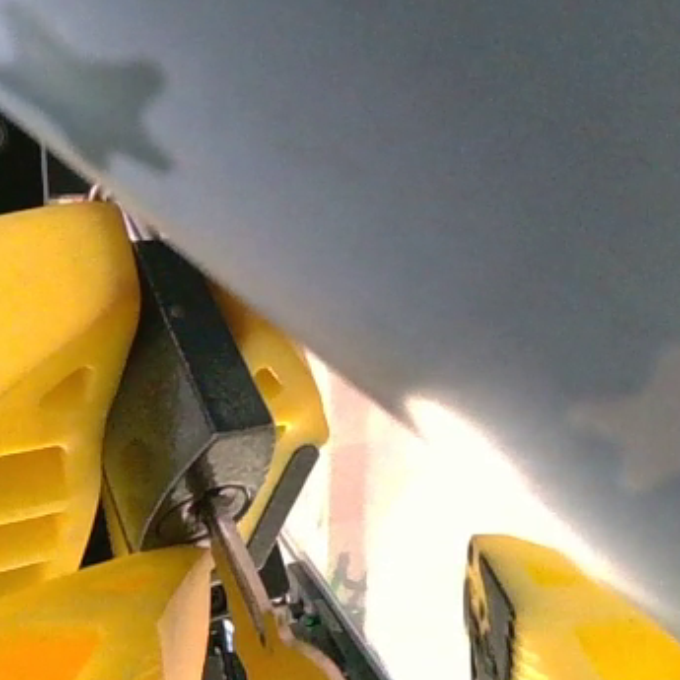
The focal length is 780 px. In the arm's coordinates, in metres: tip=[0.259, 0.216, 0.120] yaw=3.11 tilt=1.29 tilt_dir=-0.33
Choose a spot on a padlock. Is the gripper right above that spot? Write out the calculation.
Padlock: pixel (174, 401)
Spot straight below the gripper: (330, 574)
Error right in the picture ≈ 0.003 m
Error up in the picture ≈ 0.024 m
Picture right, in the arm's axes = (cos(yaw), sin(yaw)) = (cos(3.11), sin(3.11)) = (-1.000, 0.032)
Picture up, in the arm's axes = (-sin(yaw), cos(yaw)) = (-0.032, -1.000)
Move = error right · picture right + error up · picture up = 0.003 · (-1.000, 0.032) + 0.024 · (-0.032, -1.000) = (-0.004, -0.024) m
Goal = tip + move = (0.259, 0.216) + (-0.004, -0.024) = (0.255, 0.192) m
Length of the move = √((-0.004)² + (-0.024)²) = 0.024 m
Lined up (within 0.02 m)? 0.024 ≥ 0.02, so no
